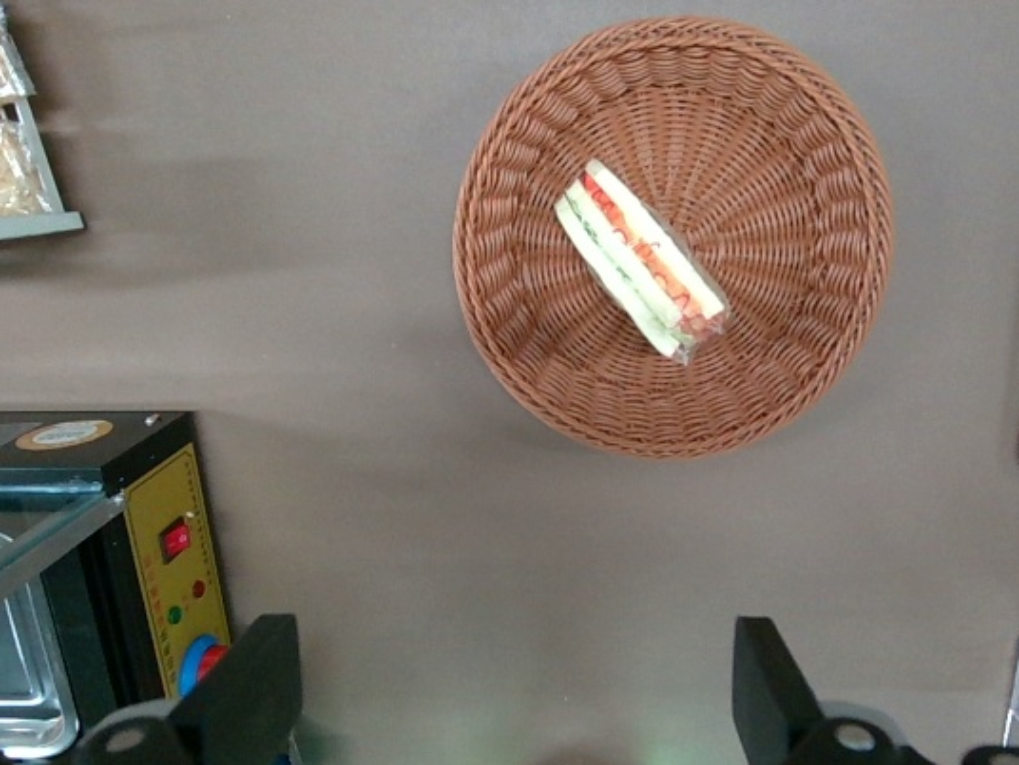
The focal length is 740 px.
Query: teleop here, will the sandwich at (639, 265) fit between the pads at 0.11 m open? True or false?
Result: True.
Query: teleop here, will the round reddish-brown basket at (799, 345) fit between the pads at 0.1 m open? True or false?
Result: False.
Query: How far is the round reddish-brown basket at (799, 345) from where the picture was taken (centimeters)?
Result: 53.7 cm.
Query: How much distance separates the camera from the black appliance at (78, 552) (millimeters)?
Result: 489 mm.
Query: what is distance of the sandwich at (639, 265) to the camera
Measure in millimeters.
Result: 458 mm.
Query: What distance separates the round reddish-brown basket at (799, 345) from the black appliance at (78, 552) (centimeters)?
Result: 51.7 cm.
